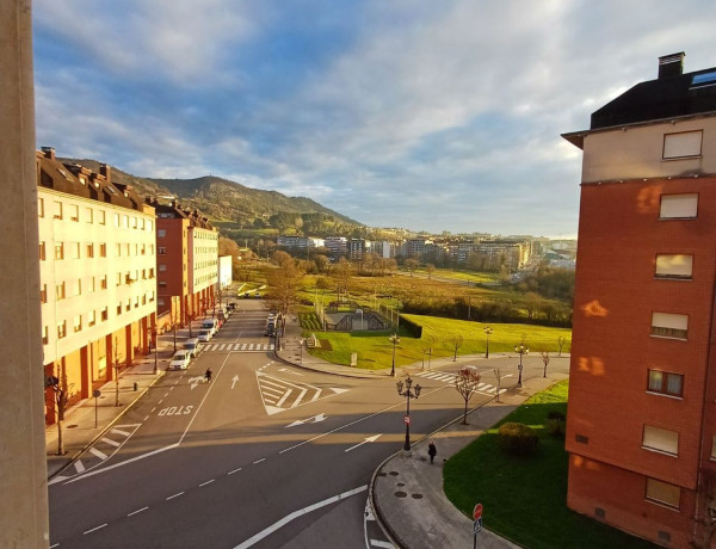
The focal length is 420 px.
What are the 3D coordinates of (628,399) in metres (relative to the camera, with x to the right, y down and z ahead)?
(9.64, 4.45, 14.99)

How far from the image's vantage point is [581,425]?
1614cm

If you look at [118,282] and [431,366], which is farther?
[431,366]

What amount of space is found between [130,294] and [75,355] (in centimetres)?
953

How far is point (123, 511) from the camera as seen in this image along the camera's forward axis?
16125 millimetres

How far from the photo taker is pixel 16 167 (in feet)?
15.8

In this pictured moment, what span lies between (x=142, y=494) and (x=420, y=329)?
43.1 m

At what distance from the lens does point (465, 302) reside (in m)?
74.1

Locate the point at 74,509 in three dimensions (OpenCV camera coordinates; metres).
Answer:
(-10.97, 9.08, 16.27)

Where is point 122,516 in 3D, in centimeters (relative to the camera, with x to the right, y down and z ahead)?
(-886, 909, 1580)

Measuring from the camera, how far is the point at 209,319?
6119cm

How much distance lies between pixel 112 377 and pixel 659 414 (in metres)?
35.8

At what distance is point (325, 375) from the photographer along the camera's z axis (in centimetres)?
3734

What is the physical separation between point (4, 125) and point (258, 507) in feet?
52.9

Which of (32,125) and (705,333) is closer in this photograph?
(32,125)

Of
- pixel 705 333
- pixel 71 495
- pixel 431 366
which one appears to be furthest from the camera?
pixel 431 366

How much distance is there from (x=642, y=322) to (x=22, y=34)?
690 inches

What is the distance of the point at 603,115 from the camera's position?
15.4 metres

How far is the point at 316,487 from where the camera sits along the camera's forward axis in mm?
18297

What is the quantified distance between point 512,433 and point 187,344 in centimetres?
3405

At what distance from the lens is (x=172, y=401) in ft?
96.3

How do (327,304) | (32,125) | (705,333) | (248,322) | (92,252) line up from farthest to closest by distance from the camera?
(327,304), (248,322), (92,252), (705,333), (32,125)
